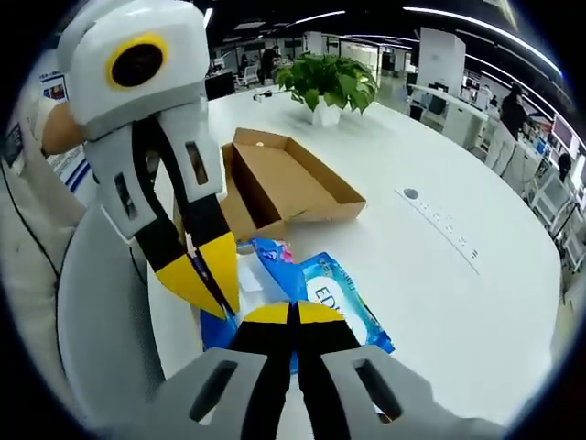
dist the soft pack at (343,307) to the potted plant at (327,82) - 61.9 centimeters
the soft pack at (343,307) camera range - 21.5 centimeters
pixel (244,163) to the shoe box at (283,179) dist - 8.4 centimeters
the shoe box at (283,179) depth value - 36.1 centimeters
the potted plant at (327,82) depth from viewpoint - 50.5 centimeters
